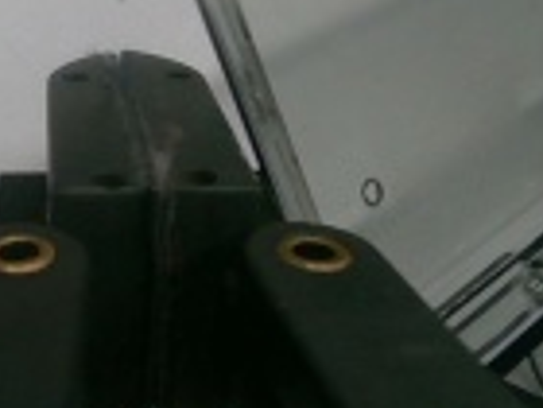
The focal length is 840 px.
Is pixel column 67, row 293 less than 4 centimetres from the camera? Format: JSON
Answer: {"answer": false}
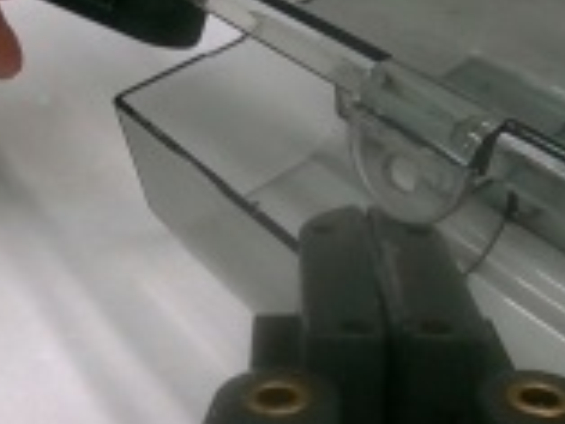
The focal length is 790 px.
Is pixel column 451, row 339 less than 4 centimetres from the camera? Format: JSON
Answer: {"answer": false}
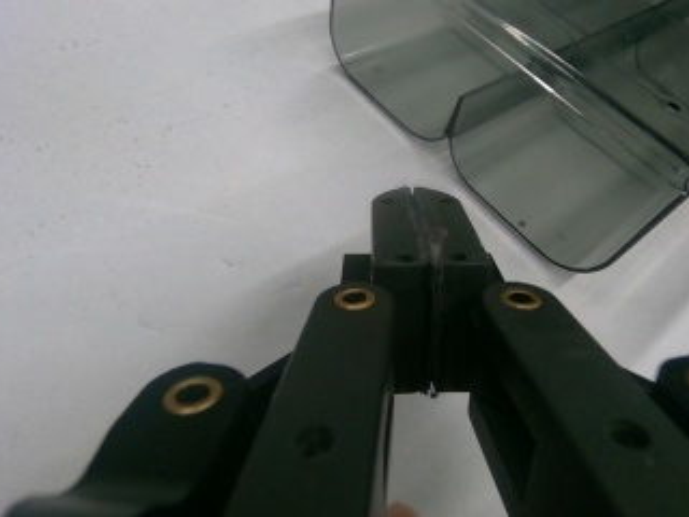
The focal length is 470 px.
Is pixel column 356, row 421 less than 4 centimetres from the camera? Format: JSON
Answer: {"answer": false}
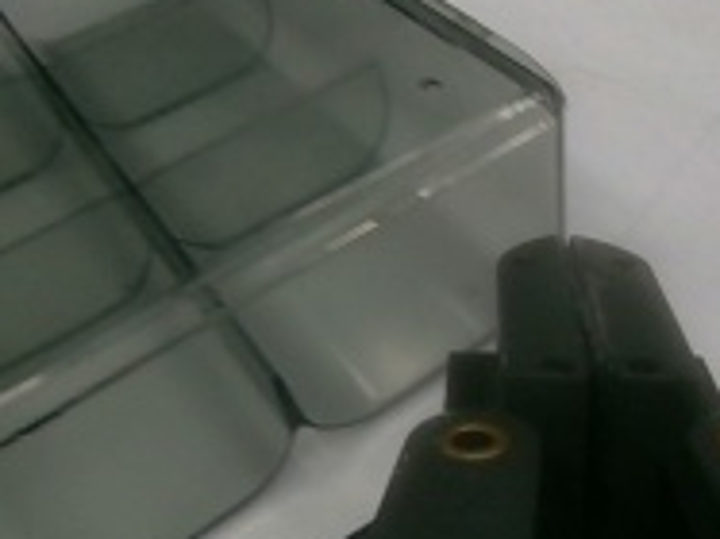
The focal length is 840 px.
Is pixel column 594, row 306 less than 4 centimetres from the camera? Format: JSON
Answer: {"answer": false}
